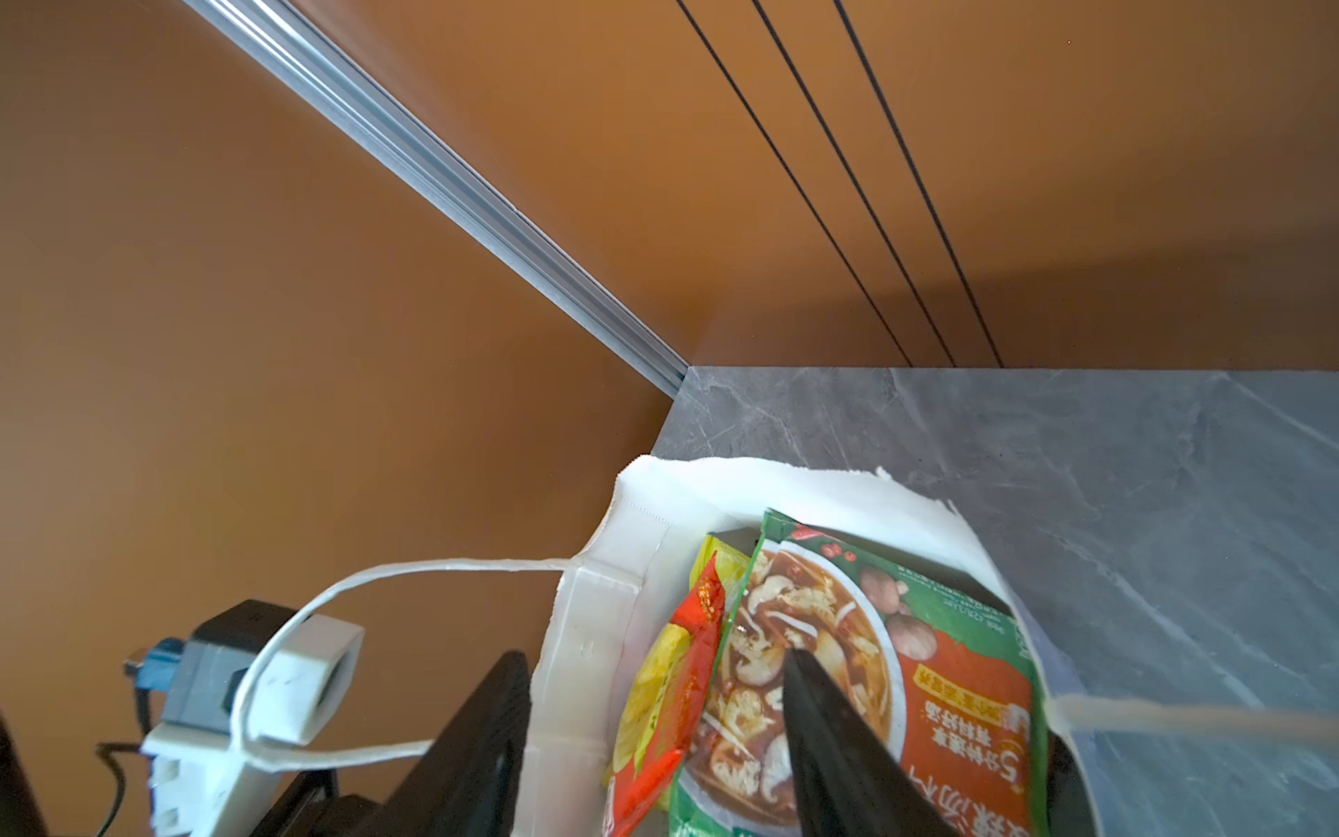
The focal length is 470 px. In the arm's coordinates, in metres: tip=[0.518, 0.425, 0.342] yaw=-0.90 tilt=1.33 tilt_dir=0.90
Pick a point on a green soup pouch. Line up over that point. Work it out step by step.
Green soup pouch: at (942, 653)
Going straight down, the gripper lands at: (1033, 814)
Gap right in the image ≈ 0.022 m (measured in the arm's xy plane; from this camera angle, the point appears left of the landing spot)
Gap up in the image ≈ 0.035 m
Image right, in the arm's axes = (cos(yaw), sin(yaw)) = (cos(-0.90), sin(-0.90)) = (0.622, -0.783)
Image up, in the arm's axes = (-sin(yaw), cos(yaw)) = (0.783, 0.622)
Move = gap right * image right + gap up * image up = 0.022 * (0.622, -0.783) + 0.035 * (0.783, 0.622) = (0.041, 0.005) m
Goal = tip + move = (0.518, 0.425) + (0.041, 0.005) = (0.559, 0.430) m
Distance to move = sqrt(0.041^2 + 0.005^2) = 0.041 m
Lined up before the move (within 0.02 m)? 0.041 >= 0.02, so no
